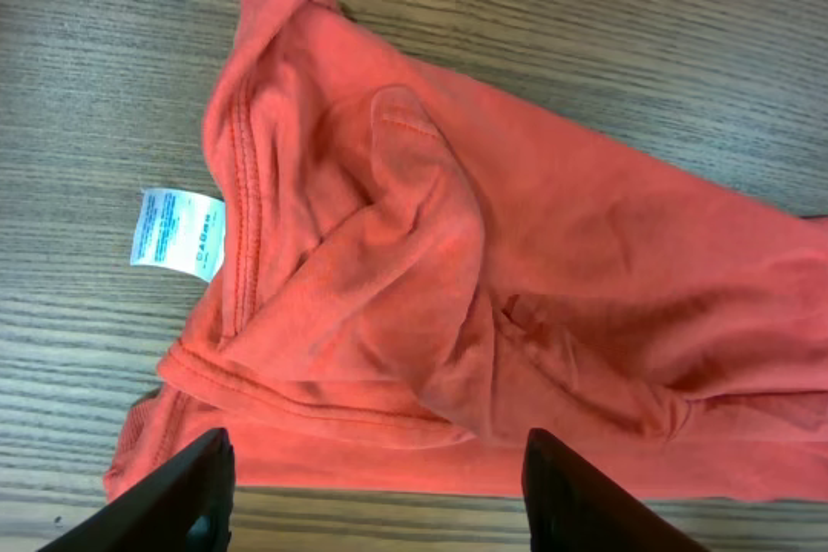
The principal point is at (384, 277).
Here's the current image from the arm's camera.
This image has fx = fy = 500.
(1) What is the 3D position of the white tag relative to the camera, given as x, y, z in mm with axes x right, y down, z forward?
Solution: -81, -16, 198
